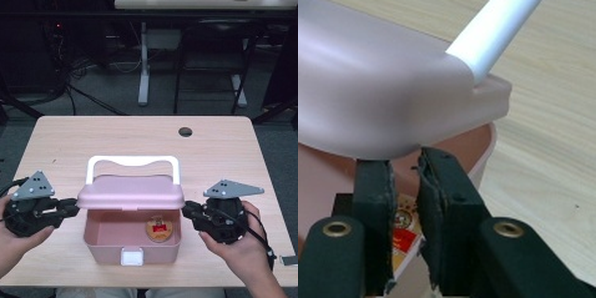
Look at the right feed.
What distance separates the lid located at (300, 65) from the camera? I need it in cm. 7.9 cm
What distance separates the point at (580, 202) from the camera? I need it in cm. 33.7 cm
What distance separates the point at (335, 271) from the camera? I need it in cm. 5.6 cm
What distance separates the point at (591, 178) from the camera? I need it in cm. 35.3 cm
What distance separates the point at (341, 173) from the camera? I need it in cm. 33.4 cm
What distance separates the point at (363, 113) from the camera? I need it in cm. 8.2 cm
